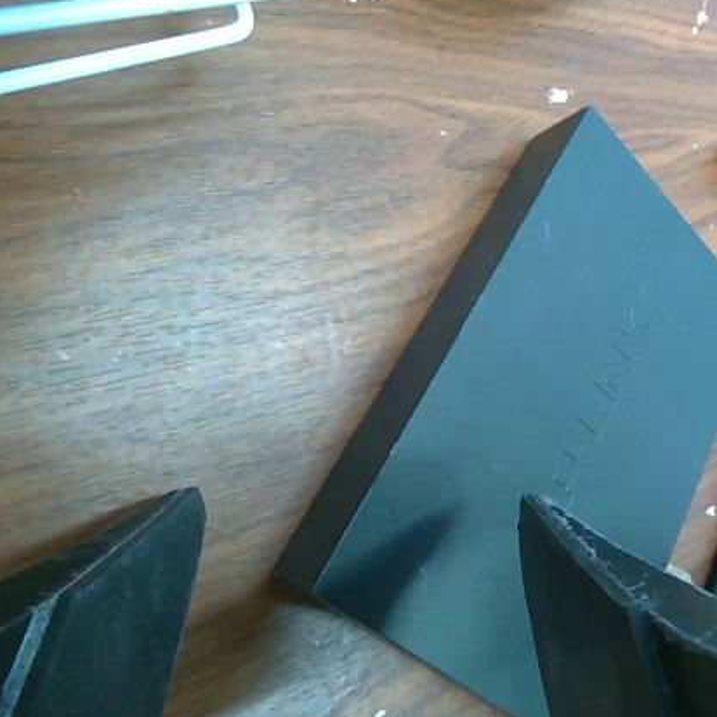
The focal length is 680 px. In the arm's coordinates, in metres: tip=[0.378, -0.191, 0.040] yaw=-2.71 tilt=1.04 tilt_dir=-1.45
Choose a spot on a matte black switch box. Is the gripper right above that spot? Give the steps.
Matte black switch box: at (568, 372)
Spot straight below the gripper: (345, 506)
Error right in the picture ~ 0.065 m
Error up in the picture ~ 0.035 m
Picture right, in the arm's axes = (cos(yaw), sin(yaw)) = (cos(-2.71), sin(-2.71)) = (-0.908, -0.418)
Picture up, in the arm's axes = (-sin(yaw), cos(yaw)) = (0.418, -0.908)
Move = error right * picture right + error up * picture up = 0.065 * (-0.908, -0.418) + 0.035 * (0.418, -0.908) = (-0.044, -0.059) m
Goal = tip + move = (0.378, -0.191) + (-0.044, -0.059) = (0.334, -0.250) m
Distance to move = sqrt((-0.044)**2 + (-0.059)**2) = 0.074 m
Lined up (within 0.02 m)? 0.074 >= 0.02, so no
